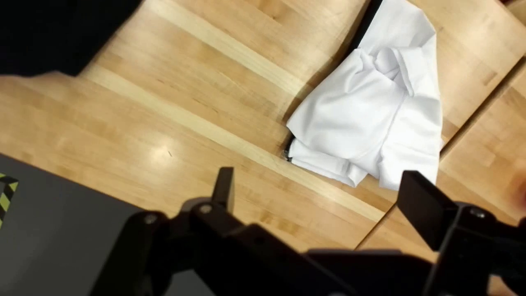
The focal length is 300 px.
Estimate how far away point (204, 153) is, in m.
0.507
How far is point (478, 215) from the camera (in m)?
0.112
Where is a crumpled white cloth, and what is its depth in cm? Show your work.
Location: (361, 115)
Edge pixels: (315, 88), (440, 98)
Span in the image = √((440 - 315)² + (98 - 88)²) = 125 px
Physical span ≈ 19.3 cm
Depth = focal length · physical span / span in the image = 300 · 19.3 / 125 = 46.3 cm
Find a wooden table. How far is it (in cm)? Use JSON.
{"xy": [197, 102], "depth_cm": 47.0}
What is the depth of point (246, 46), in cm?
44.4
